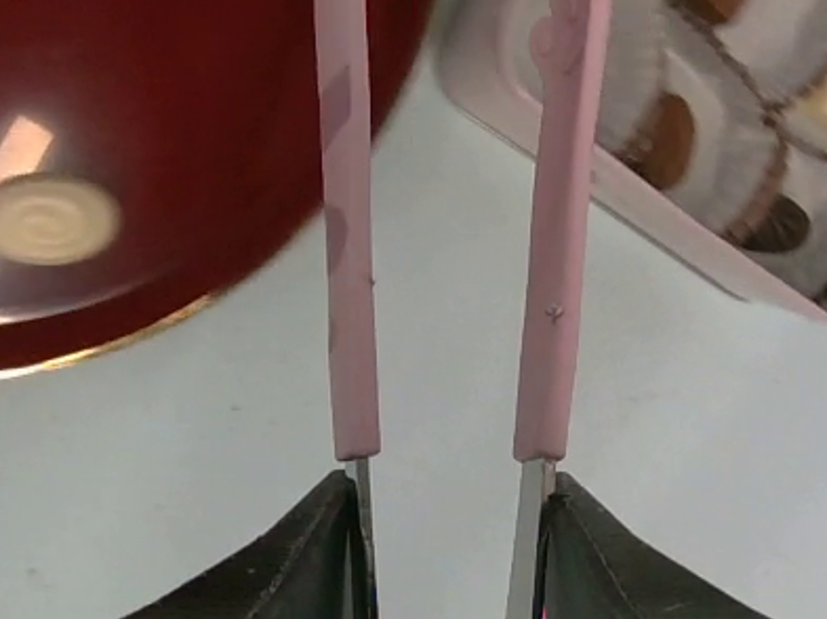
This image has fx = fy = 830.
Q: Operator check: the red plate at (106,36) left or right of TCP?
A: left
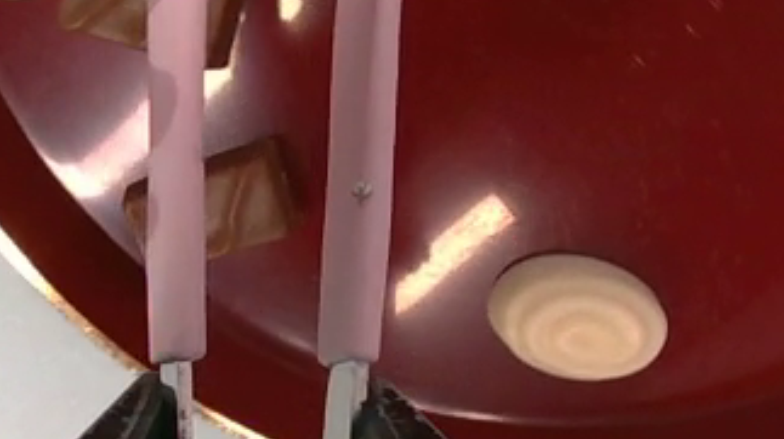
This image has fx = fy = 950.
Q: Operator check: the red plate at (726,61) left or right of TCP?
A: right
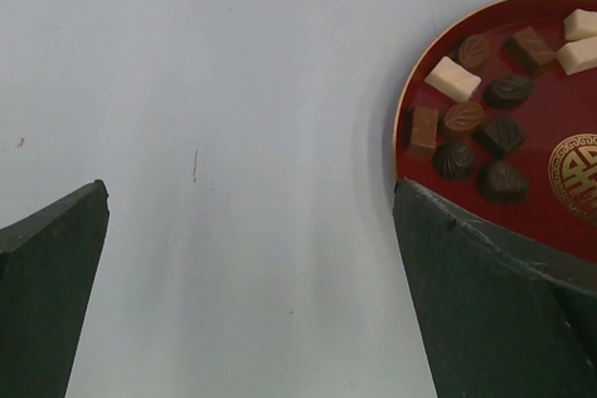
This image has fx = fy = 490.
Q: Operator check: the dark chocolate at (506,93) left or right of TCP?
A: right
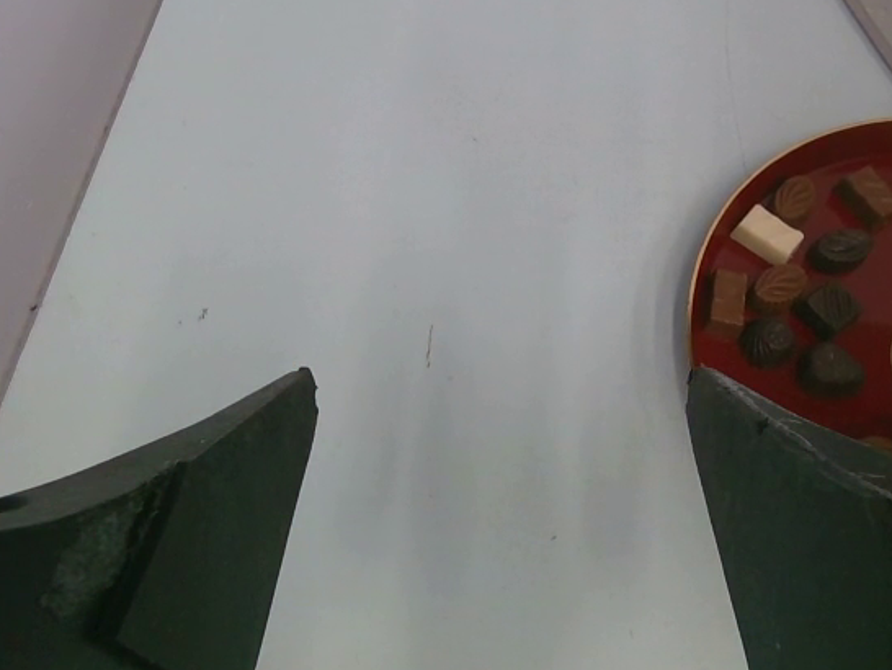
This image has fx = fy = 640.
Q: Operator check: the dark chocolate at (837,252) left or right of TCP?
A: right
